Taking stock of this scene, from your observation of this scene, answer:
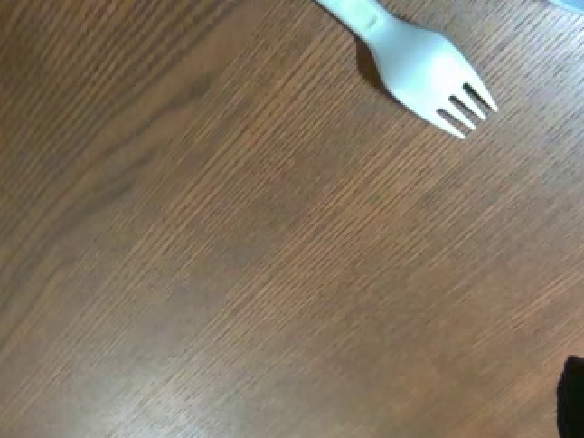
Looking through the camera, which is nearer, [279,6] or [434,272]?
[279,6]

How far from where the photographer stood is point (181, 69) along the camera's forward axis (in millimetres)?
203

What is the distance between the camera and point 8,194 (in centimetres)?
22.1

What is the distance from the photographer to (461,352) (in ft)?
0.975

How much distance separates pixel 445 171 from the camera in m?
0.240

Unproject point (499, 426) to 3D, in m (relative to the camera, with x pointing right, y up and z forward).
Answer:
(0.111, -0.111, 0.332)

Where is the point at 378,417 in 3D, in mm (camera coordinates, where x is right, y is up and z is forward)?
(44, -102, 316)

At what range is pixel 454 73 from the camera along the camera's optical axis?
0.205m

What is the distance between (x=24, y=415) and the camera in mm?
287

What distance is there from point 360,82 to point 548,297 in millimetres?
145

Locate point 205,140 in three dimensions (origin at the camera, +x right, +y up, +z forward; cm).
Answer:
(-3.3, 3.0, 21.9)

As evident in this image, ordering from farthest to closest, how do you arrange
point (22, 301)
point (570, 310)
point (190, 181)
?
point (570, 310)
point (22, 301)
point (190, 181)

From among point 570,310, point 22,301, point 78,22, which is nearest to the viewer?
point 78,22

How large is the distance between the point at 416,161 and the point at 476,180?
0.028 m

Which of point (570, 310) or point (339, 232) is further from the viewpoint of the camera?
point (570, 310)

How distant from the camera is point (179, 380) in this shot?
28.6cm

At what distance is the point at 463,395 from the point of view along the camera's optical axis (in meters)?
0.315

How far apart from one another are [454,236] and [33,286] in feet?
0.597

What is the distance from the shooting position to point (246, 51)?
20.3cm

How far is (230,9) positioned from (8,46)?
77mm

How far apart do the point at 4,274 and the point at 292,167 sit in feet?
0.424

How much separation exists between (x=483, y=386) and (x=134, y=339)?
0.583 ft

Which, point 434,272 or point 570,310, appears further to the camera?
point 570,310
